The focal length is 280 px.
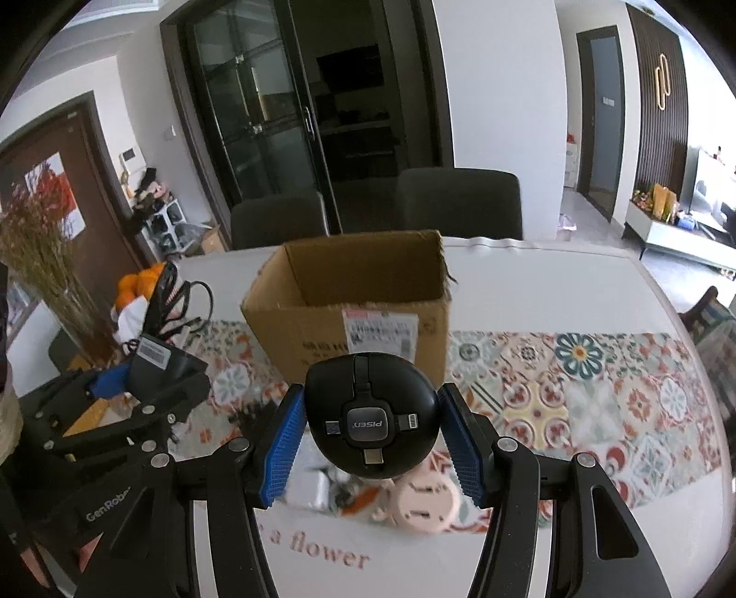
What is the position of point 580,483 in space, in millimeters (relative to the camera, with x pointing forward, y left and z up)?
(50, -55, -44)

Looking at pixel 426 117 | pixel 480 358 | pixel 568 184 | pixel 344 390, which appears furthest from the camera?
pixel 568 184

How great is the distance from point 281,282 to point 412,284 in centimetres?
19.7

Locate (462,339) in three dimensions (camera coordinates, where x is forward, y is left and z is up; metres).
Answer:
(0.420, -0.138, -0.035)

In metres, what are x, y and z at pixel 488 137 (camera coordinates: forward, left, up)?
(1.086, -0.562, 0.863)

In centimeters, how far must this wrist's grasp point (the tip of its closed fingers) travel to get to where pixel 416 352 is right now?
18.9

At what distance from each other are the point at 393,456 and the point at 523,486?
0.056 meters

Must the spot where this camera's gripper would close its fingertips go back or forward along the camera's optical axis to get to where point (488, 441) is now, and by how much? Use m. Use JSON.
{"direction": "back", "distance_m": 0.054}

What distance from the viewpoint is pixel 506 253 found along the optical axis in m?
0.565

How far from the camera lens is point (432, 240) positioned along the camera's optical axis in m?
0.367

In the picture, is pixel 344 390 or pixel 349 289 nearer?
pixel 344 390

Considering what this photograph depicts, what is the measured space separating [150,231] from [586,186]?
461.6cm

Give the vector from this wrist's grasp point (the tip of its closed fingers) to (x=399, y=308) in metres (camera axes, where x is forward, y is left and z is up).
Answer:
(0.138, -0.025, 0.044)

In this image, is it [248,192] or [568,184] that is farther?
[568,184]

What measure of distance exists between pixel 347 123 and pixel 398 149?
1899 mm

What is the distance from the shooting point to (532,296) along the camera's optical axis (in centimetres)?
45.8

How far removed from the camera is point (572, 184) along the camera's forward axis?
2.636m

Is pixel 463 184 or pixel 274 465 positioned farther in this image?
pixel 463 184

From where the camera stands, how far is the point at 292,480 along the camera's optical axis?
0.275 meters

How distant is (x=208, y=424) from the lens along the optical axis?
0.370 meters

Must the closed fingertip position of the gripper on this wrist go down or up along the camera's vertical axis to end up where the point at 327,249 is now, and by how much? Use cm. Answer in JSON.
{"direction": "up", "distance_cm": 13.6}

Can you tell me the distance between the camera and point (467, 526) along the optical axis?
229mm

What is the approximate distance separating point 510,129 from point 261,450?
1506 mm

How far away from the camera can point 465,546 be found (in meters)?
0.213

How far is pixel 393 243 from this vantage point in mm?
382

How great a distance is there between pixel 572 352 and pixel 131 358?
51.9cm

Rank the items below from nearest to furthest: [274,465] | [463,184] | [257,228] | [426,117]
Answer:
[274,465] < [463,184] < [257,228] < [426,117]
